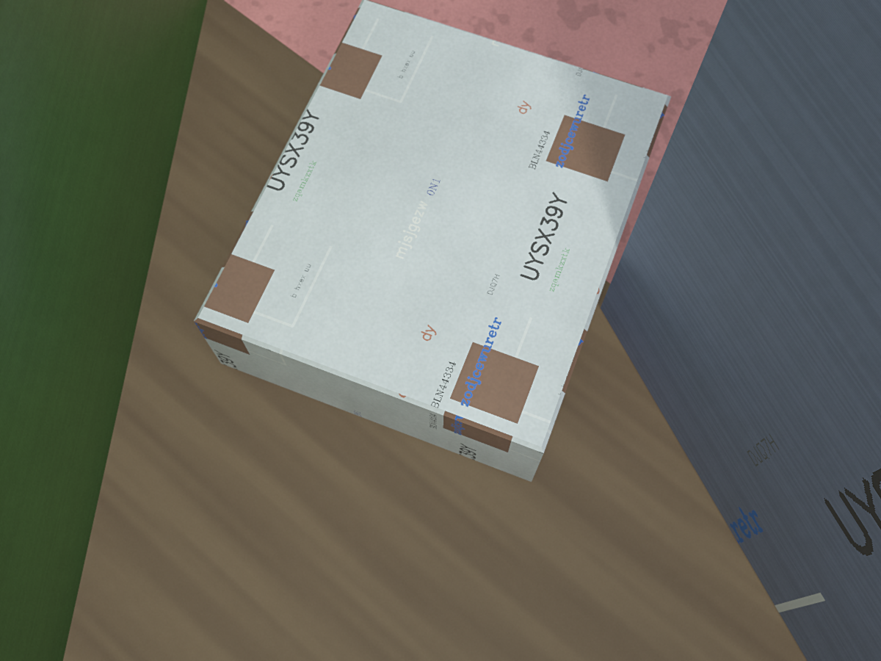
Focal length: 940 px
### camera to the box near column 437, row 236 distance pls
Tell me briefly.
Around 198 millimetres.

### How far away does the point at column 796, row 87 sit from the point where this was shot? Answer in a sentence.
Its depth is about 118 millimetres.

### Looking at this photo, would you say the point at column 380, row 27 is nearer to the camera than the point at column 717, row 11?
Yes.

